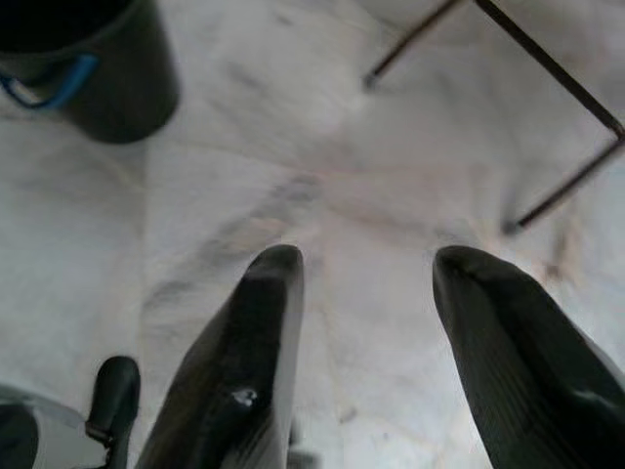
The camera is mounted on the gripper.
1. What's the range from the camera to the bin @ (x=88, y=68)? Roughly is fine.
51 centimeters from the camera.
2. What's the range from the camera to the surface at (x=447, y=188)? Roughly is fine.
82 centimeters from the camera.
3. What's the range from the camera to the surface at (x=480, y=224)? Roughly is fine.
80 centimeters from the camera.
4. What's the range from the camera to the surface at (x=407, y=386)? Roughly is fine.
68 centimeters from the camera.
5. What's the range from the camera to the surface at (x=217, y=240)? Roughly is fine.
73 centimeters from the camera.
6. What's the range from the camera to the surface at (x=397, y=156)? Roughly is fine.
83 centimeters from the camera.
